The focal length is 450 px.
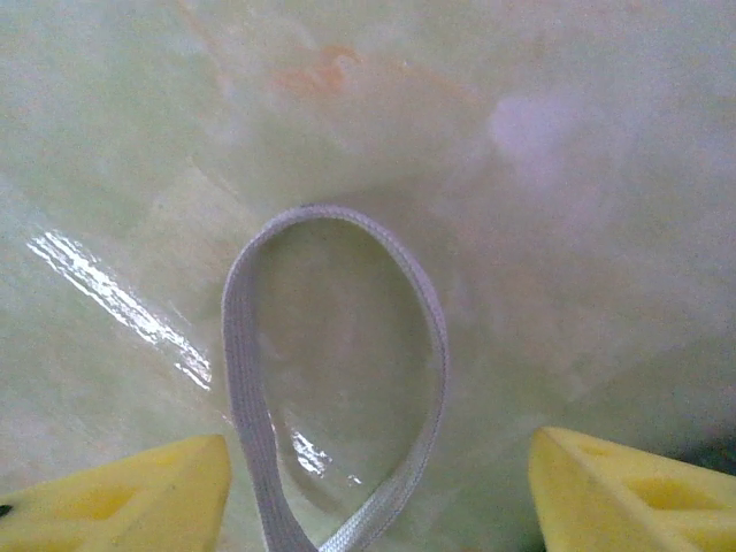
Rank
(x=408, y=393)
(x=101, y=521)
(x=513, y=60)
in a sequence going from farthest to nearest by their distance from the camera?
1. (x=408, y=393)
2. (x=513, y=60)
3. (x=101, y=521)

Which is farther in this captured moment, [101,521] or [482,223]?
[482,223]

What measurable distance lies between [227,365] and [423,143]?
66 millimetres

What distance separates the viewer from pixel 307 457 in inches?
4.31

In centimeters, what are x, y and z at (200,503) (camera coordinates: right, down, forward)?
(-3.0, 4.0, 7.9)

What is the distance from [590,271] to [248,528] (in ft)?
0.35

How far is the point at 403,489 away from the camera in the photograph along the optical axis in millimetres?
111

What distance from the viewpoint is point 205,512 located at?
0.265 ft

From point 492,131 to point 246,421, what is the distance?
8.5cm

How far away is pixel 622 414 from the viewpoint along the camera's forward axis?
10.2 centimetres

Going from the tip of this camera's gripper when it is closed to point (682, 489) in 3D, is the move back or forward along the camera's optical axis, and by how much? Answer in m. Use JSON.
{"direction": "back", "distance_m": 0.024}

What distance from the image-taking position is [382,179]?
0.294 feet

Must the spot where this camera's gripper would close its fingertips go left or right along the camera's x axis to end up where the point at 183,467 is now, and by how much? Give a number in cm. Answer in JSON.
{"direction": "left", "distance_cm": 3.4}

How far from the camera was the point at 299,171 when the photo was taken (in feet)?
0.29

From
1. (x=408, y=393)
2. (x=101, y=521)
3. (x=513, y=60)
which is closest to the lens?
(x=101, y=521)

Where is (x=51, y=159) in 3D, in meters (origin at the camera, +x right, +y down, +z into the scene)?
(-0.066, -0.024, 0.091)

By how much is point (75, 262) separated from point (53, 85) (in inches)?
1.42

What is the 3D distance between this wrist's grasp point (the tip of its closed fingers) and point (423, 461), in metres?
0.02

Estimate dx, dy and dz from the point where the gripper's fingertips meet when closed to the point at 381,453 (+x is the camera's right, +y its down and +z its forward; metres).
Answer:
(0.001, 0.006, 0.015)

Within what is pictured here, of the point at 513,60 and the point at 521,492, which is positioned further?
the point at 521,492

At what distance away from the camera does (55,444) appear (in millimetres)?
112

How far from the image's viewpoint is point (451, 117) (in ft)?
0.28

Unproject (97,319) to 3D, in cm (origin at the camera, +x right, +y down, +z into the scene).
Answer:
(-6.2, 1.0, 10.1)

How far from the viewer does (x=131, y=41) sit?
0.08m

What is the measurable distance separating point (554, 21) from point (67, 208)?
0.10 meters

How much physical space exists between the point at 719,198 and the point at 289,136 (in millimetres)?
86
